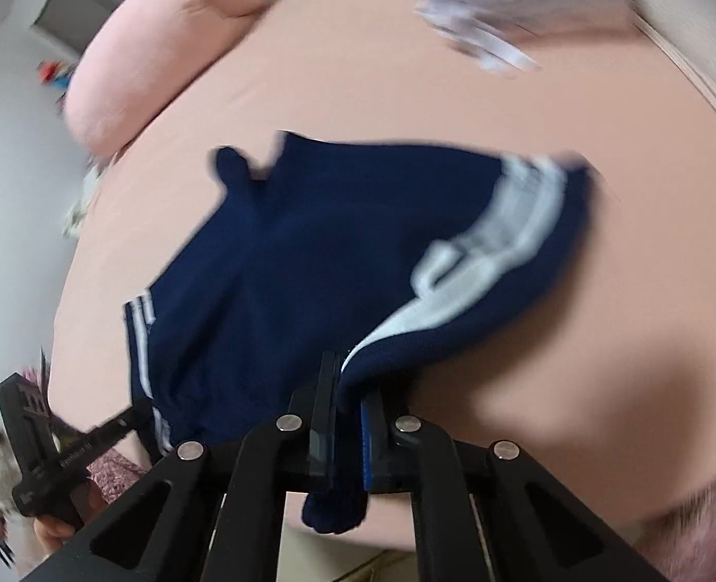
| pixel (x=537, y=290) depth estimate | 12.5 centimeters |
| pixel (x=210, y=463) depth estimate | 6.8 centimeters |
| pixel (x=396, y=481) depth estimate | 6.9 centimeters |
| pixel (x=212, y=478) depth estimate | 6.5 centimeters |
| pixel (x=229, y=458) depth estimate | 7.0 centimeters |
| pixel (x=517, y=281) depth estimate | 12.5 centimeters |
